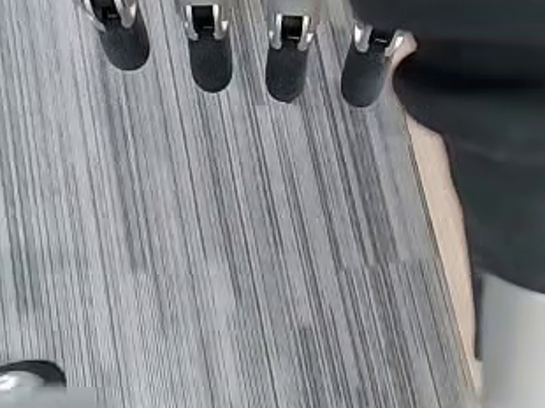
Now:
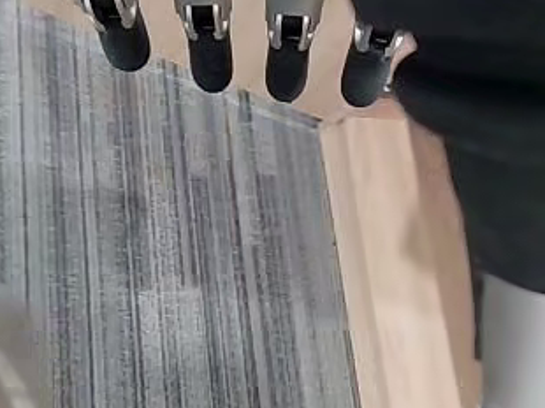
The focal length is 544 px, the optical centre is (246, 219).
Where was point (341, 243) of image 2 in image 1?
hidden
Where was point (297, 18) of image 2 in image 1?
on the gripper
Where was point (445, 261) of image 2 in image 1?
hidden
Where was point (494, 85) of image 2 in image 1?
on the gripper
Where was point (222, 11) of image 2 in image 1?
on the gripper
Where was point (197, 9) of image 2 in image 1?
on the gripper
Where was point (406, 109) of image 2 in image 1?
on the gripper
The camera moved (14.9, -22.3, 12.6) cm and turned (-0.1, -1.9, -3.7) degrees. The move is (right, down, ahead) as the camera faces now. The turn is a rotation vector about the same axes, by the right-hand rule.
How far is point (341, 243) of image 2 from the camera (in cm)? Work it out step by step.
Same point in image 1: hidden, so can't triangulate
Depth ≈ 64.1 cm
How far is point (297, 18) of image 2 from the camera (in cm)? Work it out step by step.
Same point in image 1: it moves with the camera, so can't triangulate
Depth ≈ 14.8 cm
